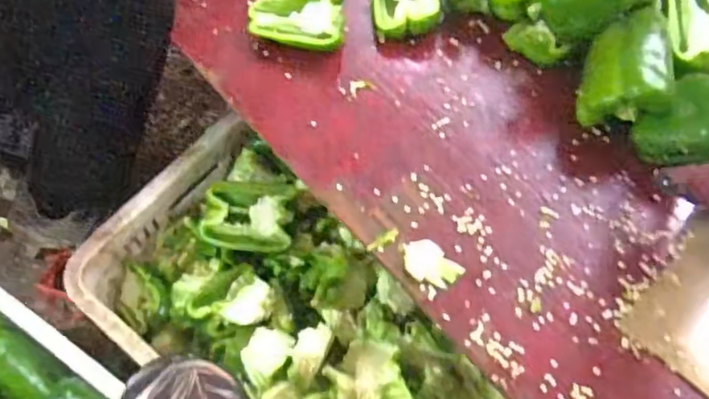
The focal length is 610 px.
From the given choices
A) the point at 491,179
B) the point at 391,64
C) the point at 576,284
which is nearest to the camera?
the point at 576,284

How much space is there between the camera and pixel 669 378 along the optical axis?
45.5 cm

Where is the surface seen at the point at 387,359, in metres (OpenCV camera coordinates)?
(0.027, 0.135, 0.513)

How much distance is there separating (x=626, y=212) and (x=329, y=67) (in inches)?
11.96

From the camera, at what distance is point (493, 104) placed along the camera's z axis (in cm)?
58.3

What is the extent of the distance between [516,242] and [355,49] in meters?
0.25

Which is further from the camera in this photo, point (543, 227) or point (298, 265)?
point (298, 265)

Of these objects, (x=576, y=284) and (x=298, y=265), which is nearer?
(x=576, y=284)

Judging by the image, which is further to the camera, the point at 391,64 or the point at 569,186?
the point at 391,64

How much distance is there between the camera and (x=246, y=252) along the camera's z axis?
646 mm

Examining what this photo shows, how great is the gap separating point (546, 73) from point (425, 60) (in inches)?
4.59

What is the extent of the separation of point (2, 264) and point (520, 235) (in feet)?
2.40

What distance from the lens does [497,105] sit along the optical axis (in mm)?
584

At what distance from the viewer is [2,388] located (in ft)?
1.77

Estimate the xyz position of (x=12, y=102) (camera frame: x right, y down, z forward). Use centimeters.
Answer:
(-39.7, -11.2, 70.5)

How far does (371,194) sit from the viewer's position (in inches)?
21.11

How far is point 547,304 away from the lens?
19.09 inches

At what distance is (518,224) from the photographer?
52.0cm

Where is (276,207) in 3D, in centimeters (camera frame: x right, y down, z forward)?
(-8.1, 0.9, 63.8)

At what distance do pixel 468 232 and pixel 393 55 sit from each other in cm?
20.3

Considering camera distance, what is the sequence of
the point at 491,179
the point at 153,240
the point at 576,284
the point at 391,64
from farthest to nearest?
the point at 153,240
the point at 391,64
the point at 491,179
the point at 576,284

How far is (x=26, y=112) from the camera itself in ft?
2.37

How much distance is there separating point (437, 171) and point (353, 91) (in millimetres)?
119
